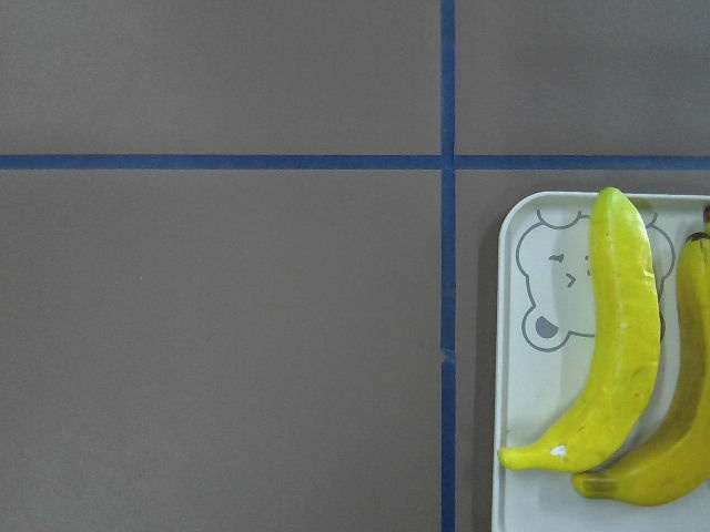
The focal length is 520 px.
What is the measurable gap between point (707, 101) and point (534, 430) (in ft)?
0.866

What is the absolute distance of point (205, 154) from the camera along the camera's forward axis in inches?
14.05

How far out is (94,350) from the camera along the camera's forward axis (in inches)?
14.03

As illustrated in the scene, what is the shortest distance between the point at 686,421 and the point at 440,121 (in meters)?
0.261

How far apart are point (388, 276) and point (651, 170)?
201mm

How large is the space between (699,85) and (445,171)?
7.54 inches

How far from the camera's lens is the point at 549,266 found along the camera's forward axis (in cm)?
36.1

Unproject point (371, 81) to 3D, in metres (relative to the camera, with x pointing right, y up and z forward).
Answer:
(0.011, 0.130, 0.359)

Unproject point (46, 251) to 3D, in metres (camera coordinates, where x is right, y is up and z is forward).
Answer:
(-0.213, 0.012, 0.355)

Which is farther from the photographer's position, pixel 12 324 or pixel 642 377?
pixel 12 324

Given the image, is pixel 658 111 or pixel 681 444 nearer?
pixel 681 444

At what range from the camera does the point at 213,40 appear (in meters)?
0.356

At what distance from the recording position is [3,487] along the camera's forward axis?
0.355 m

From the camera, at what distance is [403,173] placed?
360 millimetres

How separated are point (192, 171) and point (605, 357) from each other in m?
0.305

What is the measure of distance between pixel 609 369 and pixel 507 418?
0.246ft

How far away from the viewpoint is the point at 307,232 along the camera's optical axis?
359mm

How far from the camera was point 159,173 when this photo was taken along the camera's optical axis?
356 mm

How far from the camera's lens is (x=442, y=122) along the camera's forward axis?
360 millimetres

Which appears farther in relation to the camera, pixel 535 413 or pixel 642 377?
pixel 535 413

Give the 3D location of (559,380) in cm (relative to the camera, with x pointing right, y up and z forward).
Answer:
(14.3, -7.9, 36.2)
